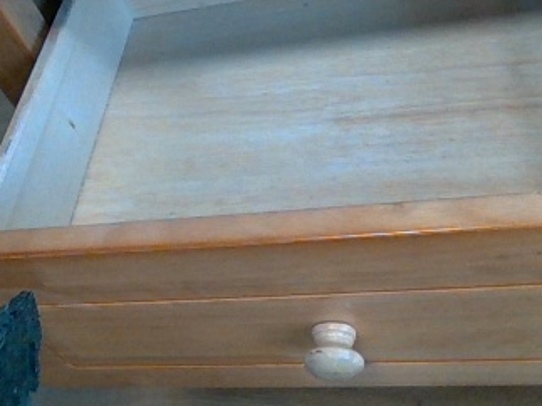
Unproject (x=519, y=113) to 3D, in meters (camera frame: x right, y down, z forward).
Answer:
(0.141, -0.051, 0.382)

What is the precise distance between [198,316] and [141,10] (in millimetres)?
302

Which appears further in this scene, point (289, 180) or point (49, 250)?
point (289, 180)

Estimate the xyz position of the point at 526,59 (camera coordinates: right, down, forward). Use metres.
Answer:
(0.154, -0.087, 0.403)

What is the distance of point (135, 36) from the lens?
0.502m

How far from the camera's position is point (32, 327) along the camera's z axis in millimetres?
98

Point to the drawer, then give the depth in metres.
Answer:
(296, 227), 0.240 metres

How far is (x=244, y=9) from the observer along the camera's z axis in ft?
1.617

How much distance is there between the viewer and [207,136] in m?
0.428

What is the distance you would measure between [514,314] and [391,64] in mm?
207

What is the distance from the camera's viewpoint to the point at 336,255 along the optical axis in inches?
9.60

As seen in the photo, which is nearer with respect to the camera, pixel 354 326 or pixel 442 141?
pixel 354 326

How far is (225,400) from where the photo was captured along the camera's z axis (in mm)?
653

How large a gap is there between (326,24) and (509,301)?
10.41 inches

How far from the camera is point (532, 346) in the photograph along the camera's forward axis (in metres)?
0.293

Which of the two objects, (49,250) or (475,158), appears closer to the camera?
(49,250)

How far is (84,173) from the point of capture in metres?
0.428

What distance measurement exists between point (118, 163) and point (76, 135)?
3.2 cm
